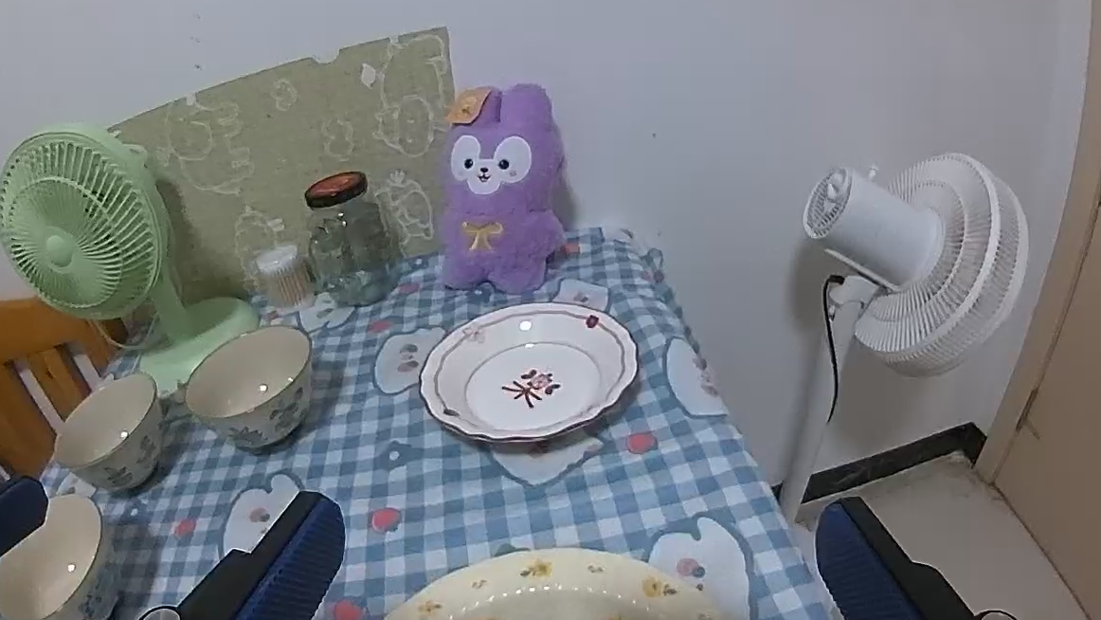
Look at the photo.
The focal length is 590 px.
[request] Which sits closer to the frame's left border: the purple plush or the white floor fan?
[reply] The purple plush
[request] If a robot asked for the leftmost of the purple plush and the white floor fan picked the purple plush, did it make a mistake?
[reply] No
